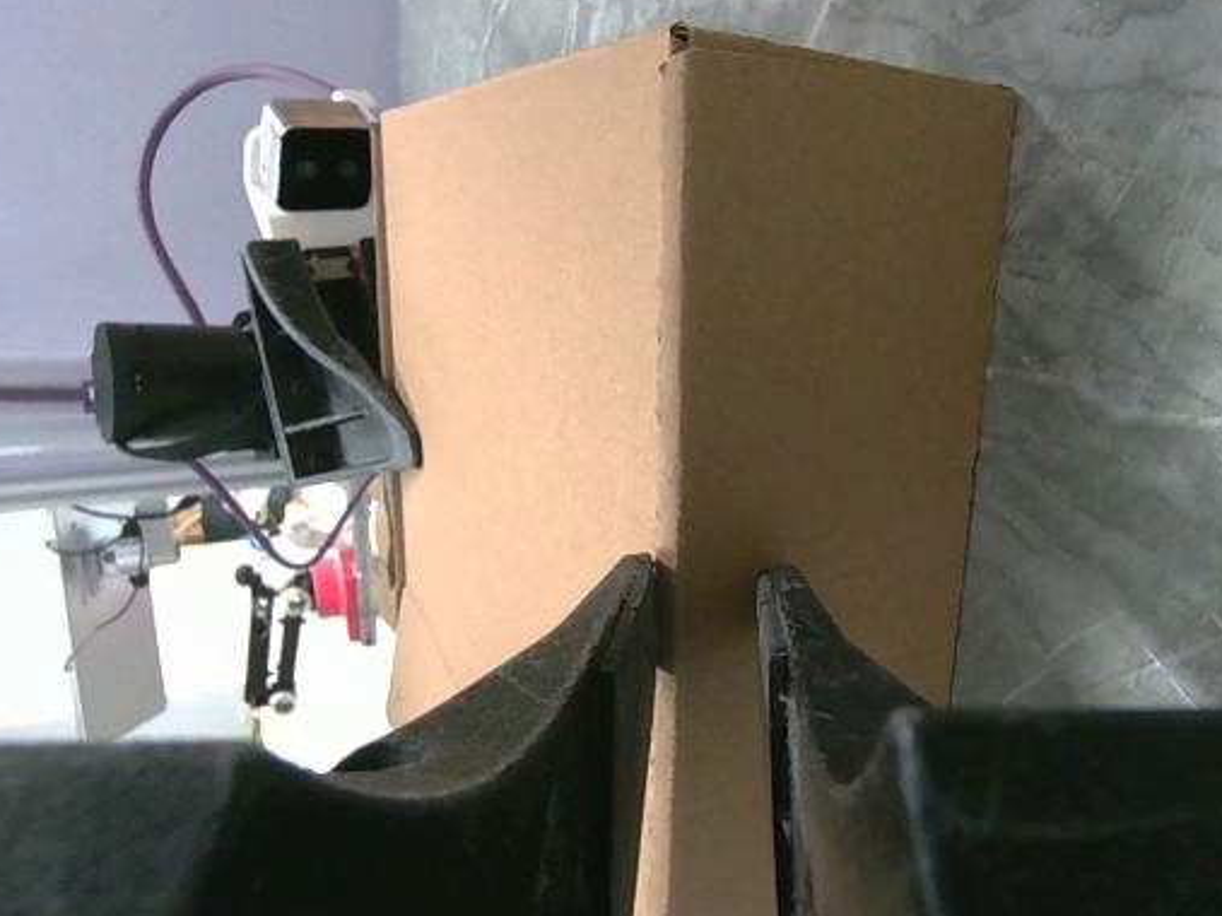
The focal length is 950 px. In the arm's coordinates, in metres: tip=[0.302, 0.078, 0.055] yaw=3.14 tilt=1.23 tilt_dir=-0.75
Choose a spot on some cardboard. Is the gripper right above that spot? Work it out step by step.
Cardboard: at (806, 256)
Going straight down, the gripper lands at: (811, 561)
Error right in the image: about 0.008 m
Error up in the image: about 0.048 m
Image right, in the arm's axes = (cos(yaw), sin(yaw)) = (cos(3.14), sin(3.14)) = (-1.000, 0.002)
Image up, in the arm's axes = (-sin(yaw), cos(yaw)) = (-0.002, -1.000)
Move = error right * image right + error up * image up = 0.008 * (-1.000, 0.002) + 0.048 * (-0.002, -1.000) = (-0.008, -0.048) m
Target = tip + move = (0.302, 0.078) + (-0.008, -0.048) = (0.294, 0.030) m
Distance to move = sqrt((-0.008)^2 + (-0.048)^2) = 0.049 m
Lined up (within 0.02 m)? 0.049 >= 0.02, so no
